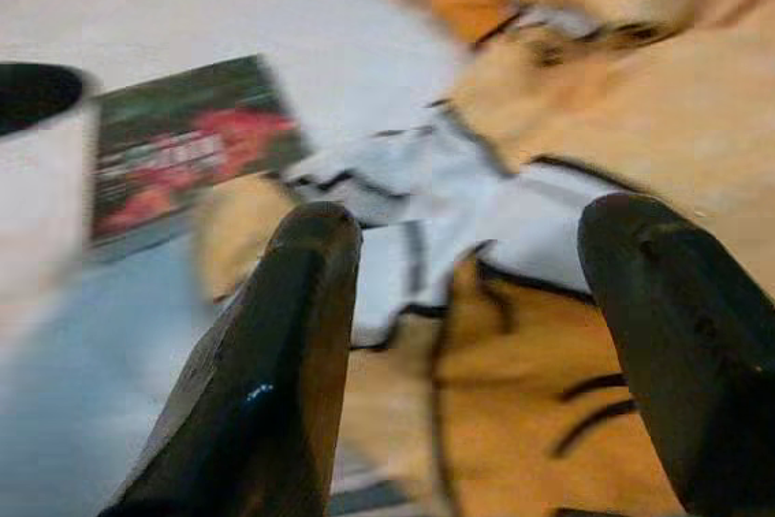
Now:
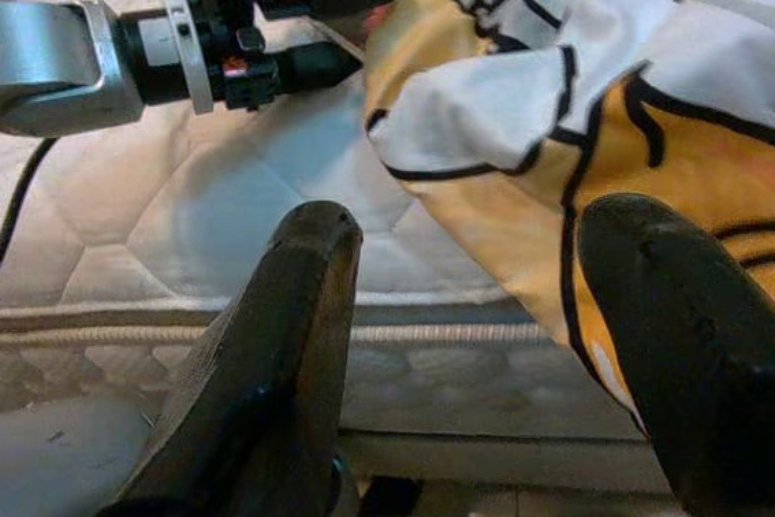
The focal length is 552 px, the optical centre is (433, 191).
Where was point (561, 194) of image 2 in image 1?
[425, 366]
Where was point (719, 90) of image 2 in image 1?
[552, 264]
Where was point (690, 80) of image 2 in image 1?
[529, 256]
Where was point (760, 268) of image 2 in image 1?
[609, 421]
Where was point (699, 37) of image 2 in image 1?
[529, 218]
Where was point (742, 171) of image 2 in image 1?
[581, 332]
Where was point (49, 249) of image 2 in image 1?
out of view
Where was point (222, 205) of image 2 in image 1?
[34, 417]
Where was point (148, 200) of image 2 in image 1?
out of view
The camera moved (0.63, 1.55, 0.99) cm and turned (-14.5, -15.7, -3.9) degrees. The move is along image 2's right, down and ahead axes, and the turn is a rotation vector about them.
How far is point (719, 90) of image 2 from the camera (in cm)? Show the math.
Same point in image 1: (552, 264)
Lens distortion: small
Without the rotation = (552, 264) rotated by (14.5, 15.7, 3.9) degrees = (724, 137)
Disparity in y = 137 - 90 = 47 px
Pixels from centre = 137 - 191 = -54 px
Depth = (focal length · move down - pixels from centre · move ahead) / disparity = (552 · 1.55 - (-54) · 0.99) / 47 = (855.6 - (-53.46)) / 47 = 909.06 / 47 = 19.3 cm
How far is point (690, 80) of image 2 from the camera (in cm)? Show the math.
Same point in image 1: (529, 256)
Lens distortion: small
Without the rotation = (529, 256) rotated by (14.5, 15.7, 3.9) degrees = (698, 127)
Disparity in y = 127 - 80 = 47 px
Pixels from centre = 127 - 191 = -64 px
Depth = (focal length · move down - pixels from centre · move ahead) / disparity = (552 · 1.55 - (-64) · 0.99) / 47 = (855.6 - (-63.36)) / 47 = 918.96 / 47 = 19.6 cm
